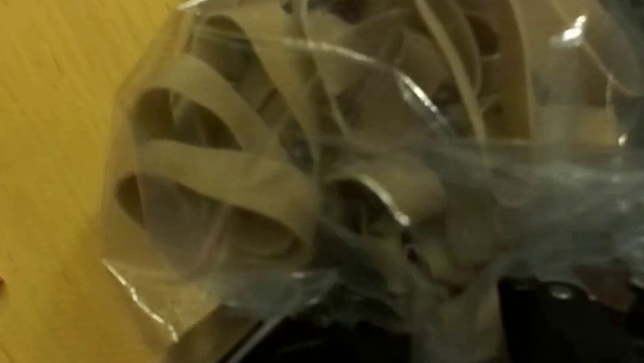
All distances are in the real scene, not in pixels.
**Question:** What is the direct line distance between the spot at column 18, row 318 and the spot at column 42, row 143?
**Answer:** 3.8 inches.

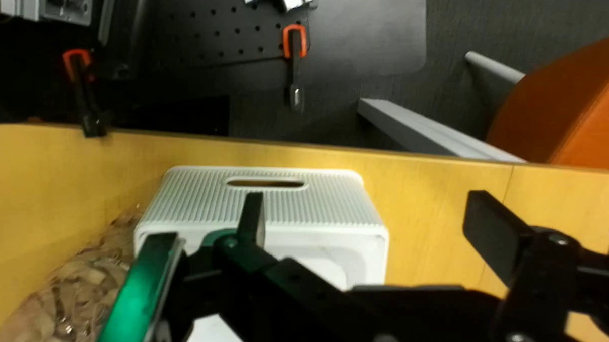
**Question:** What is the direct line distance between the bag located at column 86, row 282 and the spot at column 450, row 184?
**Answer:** 19.4 inches.

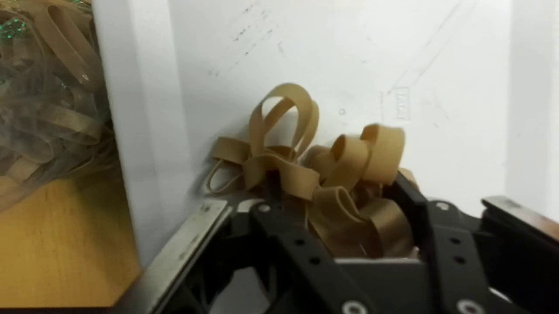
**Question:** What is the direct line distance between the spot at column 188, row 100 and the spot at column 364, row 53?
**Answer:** 4.2 inches.

